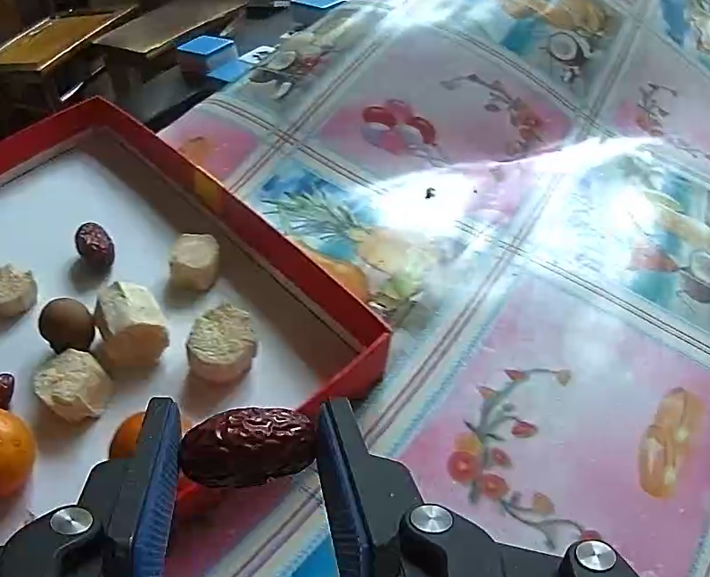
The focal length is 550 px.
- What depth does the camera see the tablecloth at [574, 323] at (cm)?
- approx. 23.9 cm
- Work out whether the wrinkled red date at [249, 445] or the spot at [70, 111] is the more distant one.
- the spot at [70, 111]
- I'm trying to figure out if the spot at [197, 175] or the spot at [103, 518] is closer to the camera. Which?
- the spot at [103, 518]
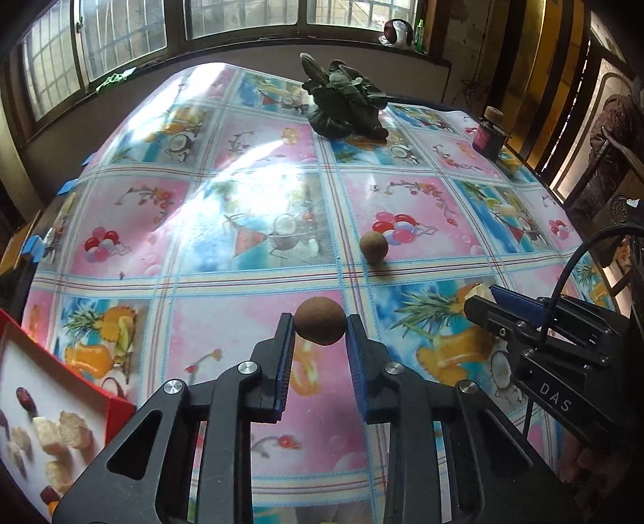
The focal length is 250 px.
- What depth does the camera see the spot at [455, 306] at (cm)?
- approx. 17.4 cm
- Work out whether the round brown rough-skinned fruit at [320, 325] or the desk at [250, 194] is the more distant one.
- the desk
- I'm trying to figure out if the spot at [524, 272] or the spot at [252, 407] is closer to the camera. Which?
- the spot at [252, 407]
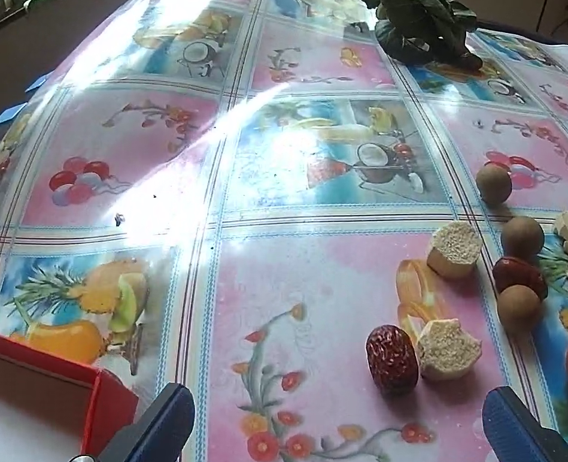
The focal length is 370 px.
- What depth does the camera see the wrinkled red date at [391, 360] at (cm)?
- approx. 12.5 cm
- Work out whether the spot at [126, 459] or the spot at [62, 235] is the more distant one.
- the spot at [62, 235]
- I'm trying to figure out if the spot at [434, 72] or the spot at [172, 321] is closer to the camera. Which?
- the spot at [172, 321]
